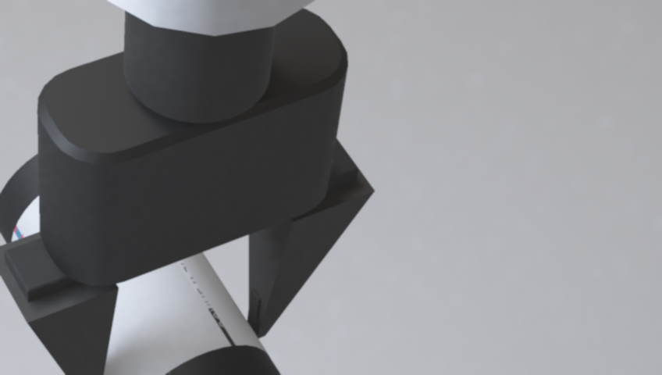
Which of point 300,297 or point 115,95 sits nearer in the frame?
point 115,95

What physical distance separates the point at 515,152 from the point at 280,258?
707 millimetres

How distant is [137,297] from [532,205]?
0.644m

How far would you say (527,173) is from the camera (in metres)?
1.287

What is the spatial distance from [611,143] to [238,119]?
0.815 metres

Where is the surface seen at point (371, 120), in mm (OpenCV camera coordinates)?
(28, -47, 1347)

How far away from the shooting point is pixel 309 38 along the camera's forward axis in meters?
0.561

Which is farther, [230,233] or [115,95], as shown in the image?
[230,233]

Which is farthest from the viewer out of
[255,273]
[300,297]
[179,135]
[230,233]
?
[300,297]

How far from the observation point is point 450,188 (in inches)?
49.99

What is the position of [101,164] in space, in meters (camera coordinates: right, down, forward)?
(-0.063, -0.006, 0.525)

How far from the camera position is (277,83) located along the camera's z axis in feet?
1.797

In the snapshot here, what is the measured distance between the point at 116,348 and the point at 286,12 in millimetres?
186

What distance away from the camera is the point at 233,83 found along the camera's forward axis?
52.2 cm

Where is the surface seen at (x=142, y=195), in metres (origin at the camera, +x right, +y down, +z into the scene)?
(-0.053, 0.002, 0.542)

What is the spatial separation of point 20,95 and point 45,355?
0.319 metres

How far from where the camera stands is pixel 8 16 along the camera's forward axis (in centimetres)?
148.3

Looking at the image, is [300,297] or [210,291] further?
[300,297]

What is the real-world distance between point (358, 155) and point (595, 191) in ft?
0.534

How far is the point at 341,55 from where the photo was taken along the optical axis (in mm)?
558

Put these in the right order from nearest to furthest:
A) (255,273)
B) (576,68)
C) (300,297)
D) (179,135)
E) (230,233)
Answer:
1. (179,135)
2. (230,233)
3. (255,273)
4. (300,297)
5. (576,68)

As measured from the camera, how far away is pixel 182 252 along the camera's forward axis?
573 mm

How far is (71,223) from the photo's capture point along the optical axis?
0.547 metres
